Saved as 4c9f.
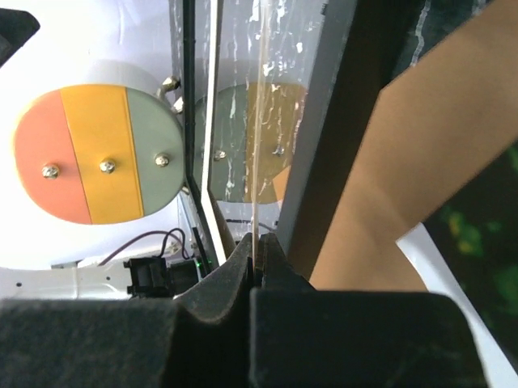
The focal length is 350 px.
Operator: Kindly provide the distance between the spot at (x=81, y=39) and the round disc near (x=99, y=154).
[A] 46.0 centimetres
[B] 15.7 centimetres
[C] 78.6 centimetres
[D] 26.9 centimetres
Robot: [D] 26.9 centimetres
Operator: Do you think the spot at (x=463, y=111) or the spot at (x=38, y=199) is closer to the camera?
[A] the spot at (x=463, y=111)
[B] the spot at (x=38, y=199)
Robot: [A] the spot at (x=463, y=111)
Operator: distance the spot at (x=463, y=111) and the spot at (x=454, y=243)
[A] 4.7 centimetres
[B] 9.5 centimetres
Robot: [A] 4.7 centimetres
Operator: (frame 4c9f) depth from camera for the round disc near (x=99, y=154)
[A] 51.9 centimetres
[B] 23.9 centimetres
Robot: [A] 51.9 centimetres
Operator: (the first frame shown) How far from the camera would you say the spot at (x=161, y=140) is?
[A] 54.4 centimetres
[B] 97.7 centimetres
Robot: [A] 54.4 centimetres
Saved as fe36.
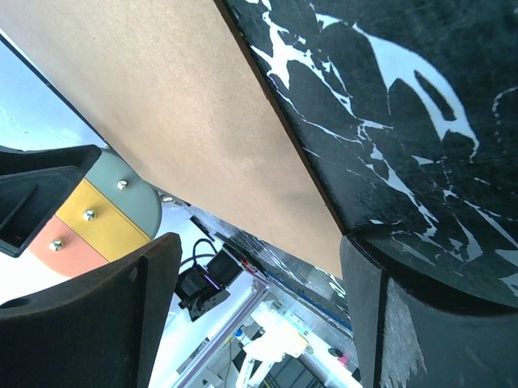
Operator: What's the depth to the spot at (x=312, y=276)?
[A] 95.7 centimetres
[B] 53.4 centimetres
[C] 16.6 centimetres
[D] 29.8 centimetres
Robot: [D] 29.8 centimetres
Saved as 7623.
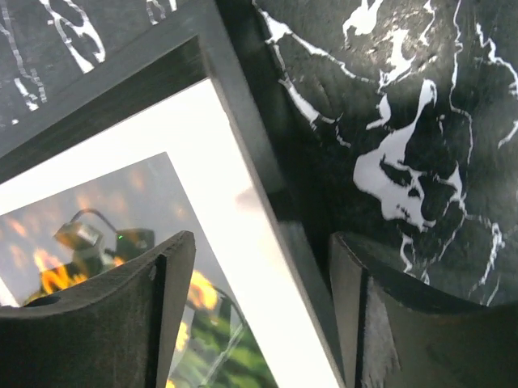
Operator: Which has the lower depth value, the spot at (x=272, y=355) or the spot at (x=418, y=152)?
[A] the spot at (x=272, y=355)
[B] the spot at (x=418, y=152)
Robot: [B] the spot at (x=418, y=152)
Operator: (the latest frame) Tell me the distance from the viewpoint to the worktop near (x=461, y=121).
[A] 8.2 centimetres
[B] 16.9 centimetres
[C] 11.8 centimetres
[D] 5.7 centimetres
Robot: [C] 11.8 centimetres
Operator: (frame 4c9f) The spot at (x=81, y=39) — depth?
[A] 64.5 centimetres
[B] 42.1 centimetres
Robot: [A] 64.5 centimetres
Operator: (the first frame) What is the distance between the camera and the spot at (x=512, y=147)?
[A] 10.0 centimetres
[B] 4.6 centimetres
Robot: [A] 10.0 centimetres
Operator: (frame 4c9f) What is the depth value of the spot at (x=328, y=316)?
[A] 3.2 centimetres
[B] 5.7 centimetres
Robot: [A] 3.2 centimetres
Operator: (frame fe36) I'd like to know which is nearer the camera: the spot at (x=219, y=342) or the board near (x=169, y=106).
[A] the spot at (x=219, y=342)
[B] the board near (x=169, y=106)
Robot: [B] the board near (x=169, y=106)
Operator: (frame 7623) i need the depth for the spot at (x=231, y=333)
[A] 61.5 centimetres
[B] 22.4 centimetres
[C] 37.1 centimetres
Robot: [B] 22.4 centimetres
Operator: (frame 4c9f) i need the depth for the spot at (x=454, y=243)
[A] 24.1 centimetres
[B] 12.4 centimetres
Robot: [B] 12.4 centimetres
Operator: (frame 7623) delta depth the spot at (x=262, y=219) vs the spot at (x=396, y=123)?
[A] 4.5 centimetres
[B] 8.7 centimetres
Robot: [A] 4.5 centimetres
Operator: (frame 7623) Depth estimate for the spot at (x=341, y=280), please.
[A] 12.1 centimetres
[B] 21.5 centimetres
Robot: [A] 12.1 centimetres
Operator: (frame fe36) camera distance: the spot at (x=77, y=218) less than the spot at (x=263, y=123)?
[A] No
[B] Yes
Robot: [A] No
